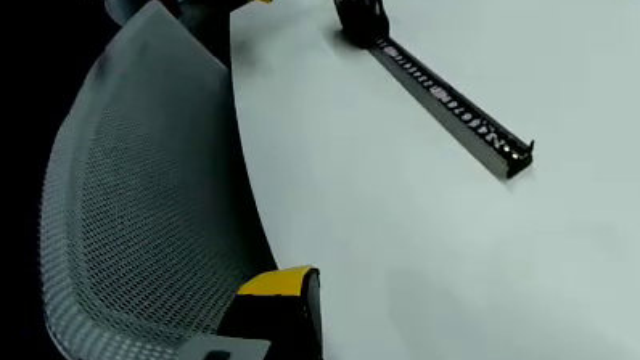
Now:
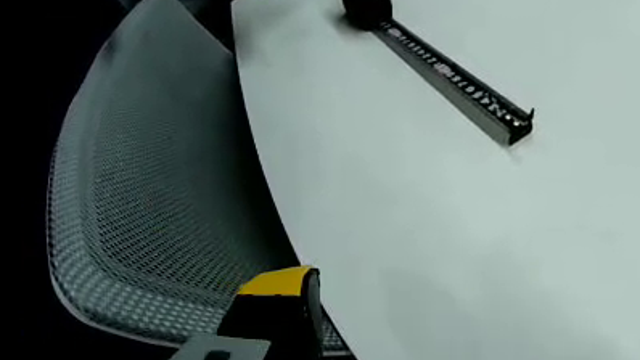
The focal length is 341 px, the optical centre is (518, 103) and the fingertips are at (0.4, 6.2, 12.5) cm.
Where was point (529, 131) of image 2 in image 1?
[528, 164]
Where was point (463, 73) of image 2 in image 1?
[460, 98]
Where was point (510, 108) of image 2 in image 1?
[509, 138]
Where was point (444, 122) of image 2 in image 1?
[440, 152]
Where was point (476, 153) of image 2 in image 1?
[473, 185]
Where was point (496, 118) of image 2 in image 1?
[493, 149]
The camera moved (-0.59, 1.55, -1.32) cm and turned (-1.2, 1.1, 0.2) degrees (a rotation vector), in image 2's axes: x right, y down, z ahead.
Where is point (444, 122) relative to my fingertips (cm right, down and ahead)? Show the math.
Match in image 1: (440, 152)
Lens distortion: small
Without the rotation = (440, 152) rotated by (1.2, -1.1, -0.2) degrees = (433, 145)
Parallax in y = 145 − 122 = 23 px
Pixels from centre = 145 − 103 = 42 px
Depth = (focal length × move down − pixels from centre × move ahead) ÷ parallax = (341 × 1.55 − 42 × (-1.32)) ÷ 23 = (528.55 − (-55.44)) ÷ 23 = 583.99 ÷ 23 = 25.4 cm
Right of the camera = (x − centre x) × depth ÷ focal length = (444 − 518) × 25.4 ÷ 341 = -5.5 cm
Down from the camera = (y − centre y) × depth ÷ focal length = (122 − 103) × 25.4 ÷ 341 = 1.4 cm
Offset = (right, down, depth) − fingertips = (-5.5, 1.4, 25.4) − (0.4, 6.2, 12.5) = (-5.9, -4.8, 12.9) cm
Between the fingers? no
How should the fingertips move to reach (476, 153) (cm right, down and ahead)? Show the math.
Match in image 1: (473, 185)
Lens distortion: small
Without the rotation = (473, 185) rotated by (1.2, -1.1, -0.2) degrees = (467, 178)
Parallax in y = 178 − 153 = 25 px
Pixels from centre = 178 − 103 = 75 px
Depth = (focal length × move down − pixels from centre × move ahead) ÷ parallax = (341 × 1.55 − 75 × (-1.32)) ÷ 25 = (528.55 − (-99)) ÷ 25 = 627.55 ÷ 25 = 25.1 cm
Right of the camera = (x − centre x) × depth ÷ focal length = (476 − 518) × 25.1 ÷ 341 = -3.1 cm
Down from the camera = (y − centre y) × depth ÷ focal length = (153 − 103) × 25.1 ÷ 341 = 3.7 cm
Offset = (right, down, depth) − fingertips = (-3.1, 3.7, 25.1) − (0.4, 6.2, 12.5) = (-3.5, -2.5, 12.6) cm
Between the fingers? no
